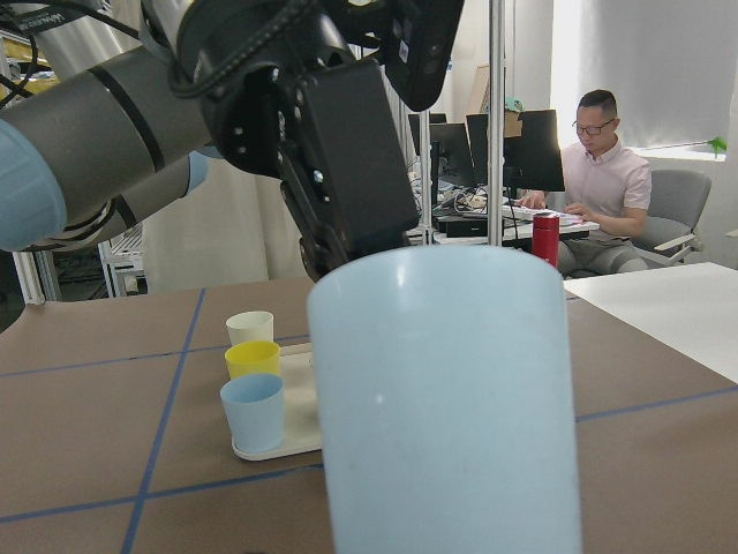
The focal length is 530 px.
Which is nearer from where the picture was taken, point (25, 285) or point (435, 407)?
point (435, 407)

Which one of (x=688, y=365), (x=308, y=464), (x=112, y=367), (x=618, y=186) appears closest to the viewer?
(x=308, y=464)

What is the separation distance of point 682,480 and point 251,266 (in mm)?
1576

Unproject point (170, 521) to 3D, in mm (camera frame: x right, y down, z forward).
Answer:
(-212, 260, 563)

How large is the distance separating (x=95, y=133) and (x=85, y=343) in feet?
2.834

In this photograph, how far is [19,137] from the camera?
11.74 inches

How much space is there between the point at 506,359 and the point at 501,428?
0.018m

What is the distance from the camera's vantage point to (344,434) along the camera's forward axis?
0.154 meters

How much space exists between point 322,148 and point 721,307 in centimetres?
138.9

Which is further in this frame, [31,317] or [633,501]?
[31,317]

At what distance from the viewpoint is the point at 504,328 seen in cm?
14.6

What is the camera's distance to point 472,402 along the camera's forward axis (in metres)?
0.141

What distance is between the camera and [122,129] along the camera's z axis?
1.053ft

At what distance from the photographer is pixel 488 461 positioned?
5.47 inches

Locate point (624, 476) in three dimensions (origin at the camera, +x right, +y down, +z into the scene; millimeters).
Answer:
(279, 220, 584)

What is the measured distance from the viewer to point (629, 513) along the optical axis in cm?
53.2

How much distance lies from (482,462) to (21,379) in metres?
1.006

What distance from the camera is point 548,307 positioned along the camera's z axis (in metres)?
0.157

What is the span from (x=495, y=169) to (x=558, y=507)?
52.14 inches

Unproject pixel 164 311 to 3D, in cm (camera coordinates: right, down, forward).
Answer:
(-46.4, 8.1, 120.2)

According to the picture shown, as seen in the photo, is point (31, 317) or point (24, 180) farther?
point (31, 317)

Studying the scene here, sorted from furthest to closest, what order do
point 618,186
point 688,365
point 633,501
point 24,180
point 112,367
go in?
point 618,186 > point 112,367 > point 688,365 > point 633,501 > point 24,180

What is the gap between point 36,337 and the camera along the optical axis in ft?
3.587
